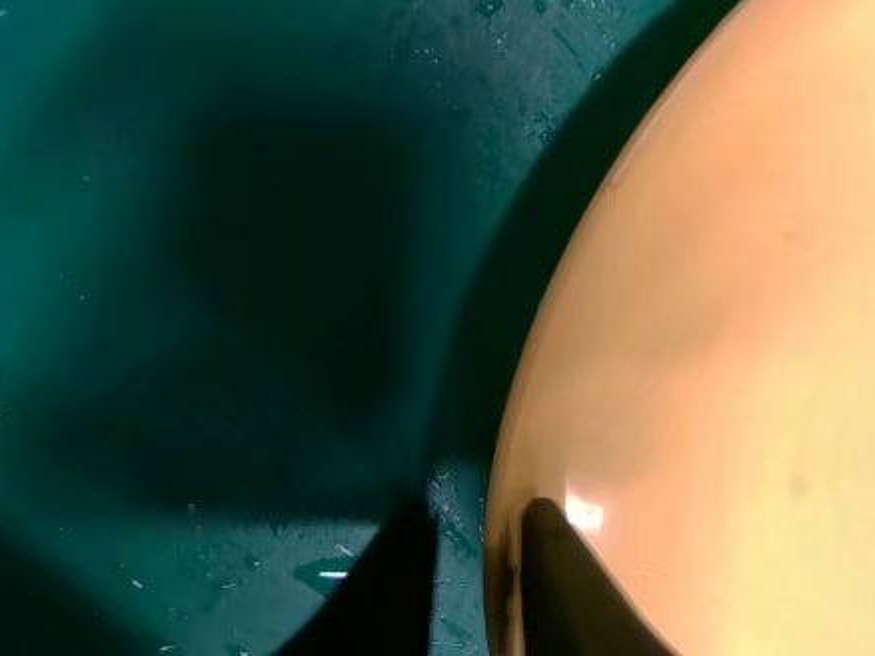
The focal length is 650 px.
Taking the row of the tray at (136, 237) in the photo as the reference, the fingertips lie below it.
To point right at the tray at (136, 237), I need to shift 4.3 cm to the left and 4.2 cm up.
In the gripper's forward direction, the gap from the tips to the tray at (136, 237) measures 0.8 cm.
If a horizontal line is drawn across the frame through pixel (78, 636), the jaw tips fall above it.
